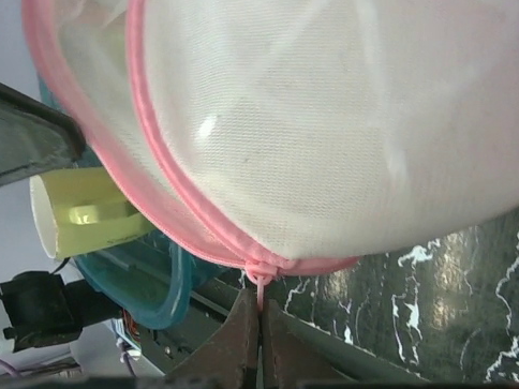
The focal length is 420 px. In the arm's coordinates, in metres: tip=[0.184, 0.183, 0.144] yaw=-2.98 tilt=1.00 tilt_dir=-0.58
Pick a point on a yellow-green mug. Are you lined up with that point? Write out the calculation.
Yellow-green mug: at (84, 214)
Where the gripper would land if lowered vertically: (440, 244)
Offset right in the picture ≈ -0.252 m
Offset up in the picture ≈ -0.003 m
Picture right, in the arm's axes = (cos(yaw), sin(yaw)) = (cos(-2.98), sin(-2.98)) = (-0.987, -0.161)
Picture up, in the arm's axes = (-sin(yaw), cos(yaw)) = (0.161, -0.987)
Move = offset right × picture right + offset up × picture up = -0.252 × (-0.987, -0.161) + (-0.003) × (0.161, -0.987) = (0.248, 0.044) m
Target = tip + move = (0.184, 0.183) + (0.248, 0.044) = (0.432, 0.227) m
Distance to move = √(0.248² + 0.044²) = 0.252 m
Lined up (within 0.02 m)? 0.252 ≥ 0.02, so no
